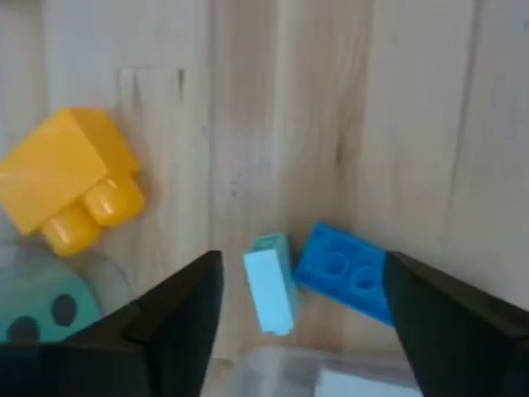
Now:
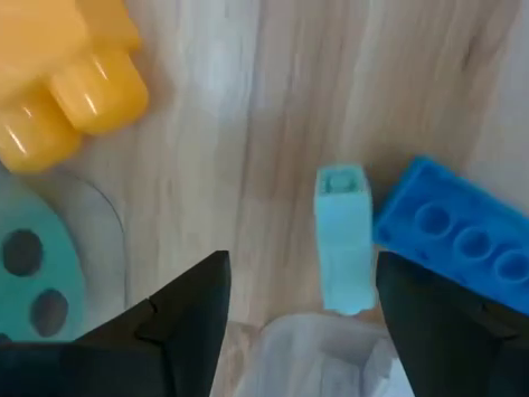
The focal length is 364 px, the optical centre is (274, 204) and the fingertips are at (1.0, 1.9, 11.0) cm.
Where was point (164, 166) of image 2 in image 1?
[158, 243]
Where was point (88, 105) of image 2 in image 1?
[106, 210]
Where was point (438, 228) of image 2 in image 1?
[338, 270]
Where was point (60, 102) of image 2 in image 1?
[90, 209]
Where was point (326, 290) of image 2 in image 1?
[261, 317]
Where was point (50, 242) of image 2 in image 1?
[81, 302]
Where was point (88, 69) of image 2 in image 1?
[106, 187]
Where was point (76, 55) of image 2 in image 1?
[99, 181]
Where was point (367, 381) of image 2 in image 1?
[313, 396]
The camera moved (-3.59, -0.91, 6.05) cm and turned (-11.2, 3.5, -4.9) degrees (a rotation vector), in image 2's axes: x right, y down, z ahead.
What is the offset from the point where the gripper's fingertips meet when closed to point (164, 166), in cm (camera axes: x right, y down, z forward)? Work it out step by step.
Match in image 1: (158, 243)
Lens distortion: small
Corrected for the turn = (158, 243) rotated by (11.2, -3.5, 4.9) degrees = (133, 160)
Disparity in x = 133 − 164 = -31 px
Pixels from centre = 133 − 274 = -141 px
Depth = (focal length × move right − pixels from centre × move ahead) / disparity = (364 × (-3.59) − (-141) × 6.05) / (-31) = (-1306.76 − (-853.05)) / (-31) = -453.71 / (-31) = 14.6 cm
Right of the camera = (x − centre x) × depth / focal length = (164 − 274) × 14.6 / 364 = -4.4 cm
Down from the camera = (y − centre y) × depth / focal length = (166 − 204) × 14.6 / 364 = -1.5 cm
Offset = (right, down, depth) − fingertips = (-4.4, -1.5, 14.6) − (1.0, 1.9, 11.0) = (-5.4, -3.4, 3.6) cm
Is that point where the fingertips would close? no
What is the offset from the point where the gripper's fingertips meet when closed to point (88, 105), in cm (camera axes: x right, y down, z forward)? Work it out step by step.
Match in image 1: (106, 210)
Lens distortion: small
Corrected for the turn = (106, 210) rotated by (11.2, -3.5, 4.9) degrees = (78, 121)
Disparity in y = 121 − 105 = 16 px
Pixels from centre = 121 − 204 = -83 px
Depth = (focal length × move down − pixels from centre × move ahead) / disparity = (364 × (-0.91) − (-83) × 6.05) / 16 = (-331.24 − (-502.15)) / 16 = 170.91 / 16 = 10.7 cm
Right of the camera = (x − centre x) × depth / focal length = (88 − 274) × 10.7 / 364 = -5.5 cm
Down from the camera = (y − centre y) × depth / focal length = (105 − 204) × 10.7 / 364 = -2.9 cm
Offset = (right, down, depth) − fingertips = (-5.5, -2.9, 10.7) − (1.0, 1.9, 11.0) = (-6.5, -4.8, -0.3) cm
Is that point where the fingertips would close? no
